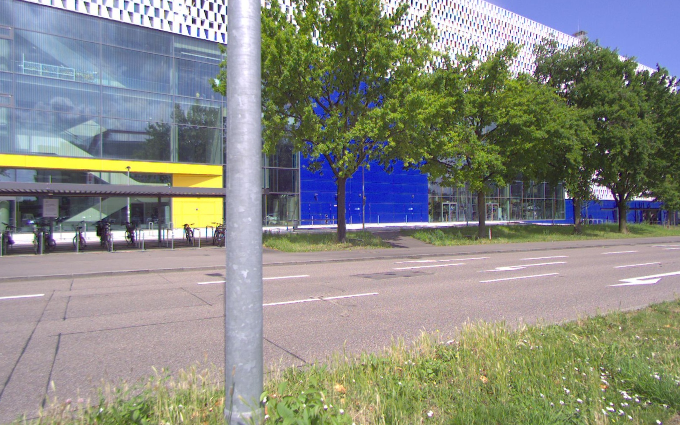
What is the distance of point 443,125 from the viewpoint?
26091mm

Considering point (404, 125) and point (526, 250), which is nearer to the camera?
point (404, 125)

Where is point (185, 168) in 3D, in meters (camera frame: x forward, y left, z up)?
(32.92, 12.50, 3.41)

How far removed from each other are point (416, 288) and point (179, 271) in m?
7.15

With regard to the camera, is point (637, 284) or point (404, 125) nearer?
point (637, 284)

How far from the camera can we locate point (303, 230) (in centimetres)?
2628

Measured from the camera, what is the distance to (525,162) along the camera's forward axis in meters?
27.8

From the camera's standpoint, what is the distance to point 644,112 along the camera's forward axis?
3561cm

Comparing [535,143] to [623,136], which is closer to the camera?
[535,143]

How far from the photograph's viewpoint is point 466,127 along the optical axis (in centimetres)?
2540

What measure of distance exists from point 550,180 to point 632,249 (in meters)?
14.7

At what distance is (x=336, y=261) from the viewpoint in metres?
15.0

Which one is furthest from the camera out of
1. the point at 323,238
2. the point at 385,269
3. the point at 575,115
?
the point at 575,115

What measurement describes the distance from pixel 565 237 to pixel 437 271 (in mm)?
22578

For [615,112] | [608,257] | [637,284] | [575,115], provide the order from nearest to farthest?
[637,284] < [608,257] < [575,115] < [615,112]

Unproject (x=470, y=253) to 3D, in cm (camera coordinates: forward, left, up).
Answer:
(1845, -574, -174)

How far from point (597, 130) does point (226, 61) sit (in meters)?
34.9

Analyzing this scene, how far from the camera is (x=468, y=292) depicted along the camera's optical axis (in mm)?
8067

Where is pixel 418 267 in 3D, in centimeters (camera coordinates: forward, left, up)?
(1265, -237, -161)

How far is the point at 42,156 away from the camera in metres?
27.5

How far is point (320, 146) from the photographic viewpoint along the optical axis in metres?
18.5

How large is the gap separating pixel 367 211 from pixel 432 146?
1919 centimetres

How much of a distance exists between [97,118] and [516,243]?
96.8 ft
